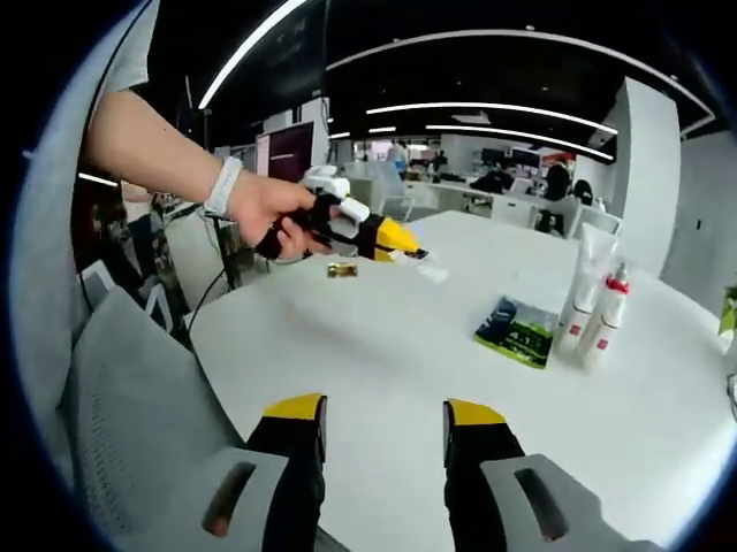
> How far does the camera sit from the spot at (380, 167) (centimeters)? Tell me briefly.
About 215.8 cm from the camera.
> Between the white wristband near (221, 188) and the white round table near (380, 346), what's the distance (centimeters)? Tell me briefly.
Somewhere around 27.1 cm.
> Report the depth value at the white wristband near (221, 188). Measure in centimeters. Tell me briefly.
Approximately 19.6 cm.
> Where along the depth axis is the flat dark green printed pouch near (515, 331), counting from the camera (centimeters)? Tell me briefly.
About 32.4 cm.
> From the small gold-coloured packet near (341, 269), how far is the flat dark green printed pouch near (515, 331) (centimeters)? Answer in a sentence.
That's roughly 36.3 cm.
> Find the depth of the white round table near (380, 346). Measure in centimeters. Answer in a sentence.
It's 31.3 cm away.
